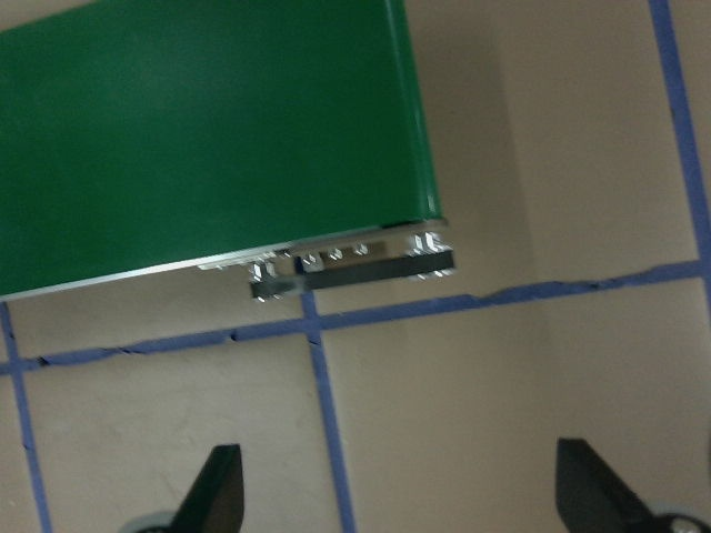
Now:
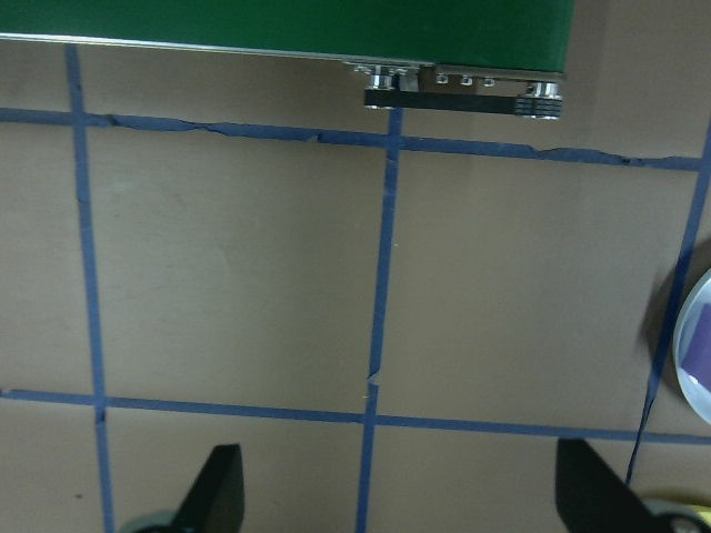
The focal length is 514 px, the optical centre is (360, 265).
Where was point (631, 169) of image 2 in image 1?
[606, 293]
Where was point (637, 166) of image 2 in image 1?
[612, 288]
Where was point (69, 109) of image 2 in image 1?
[7, 358]
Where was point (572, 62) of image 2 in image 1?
[486, 191]
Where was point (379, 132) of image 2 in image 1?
[294, 317]
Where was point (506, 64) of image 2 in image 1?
[366, 228]
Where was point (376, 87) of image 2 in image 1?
[256, 278]
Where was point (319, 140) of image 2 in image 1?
[234, 339]
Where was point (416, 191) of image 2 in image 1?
[351, 373]
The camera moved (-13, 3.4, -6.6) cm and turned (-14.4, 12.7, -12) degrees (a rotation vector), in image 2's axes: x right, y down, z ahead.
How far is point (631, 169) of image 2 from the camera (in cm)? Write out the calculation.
In image 1: (606, 293)
Lens distortion: small
Corrected for the turn = (606, 293) rotated by (14.4, -12.7, 12) degrees = (482, 202)
Shift in x = 482 - 631 = -149 px
Pixels from centre = 482 - 360 = 122 px
Depth = (focal length * move right - pixels from centre * move ahead) / shift = (514 * (-13) - 122 * (-6.6)) / (-149) = (-6682 - (-805.2)) / (-149) = -5876.8 / (-149) = 39.4 cm
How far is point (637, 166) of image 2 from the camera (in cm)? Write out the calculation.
In image 1: (612, 288)
Lens distortion: small
Corrected for the turn = (612, 288) rotated by (14.4, -12.7, 12) degrees = (488, 199)
Shift in x = 488 - 637 = -149 px
Pixels from centre = 488 - 360 = 128 px
Depth = (focal length * move right - pixels from centre * move ahead) / shift = (514 * (-13) - 128 * (-6.6)) / (-149) = (-6682 - (-844.8)) / (-149) = -5837.2 / (-149) = 39.2 cm
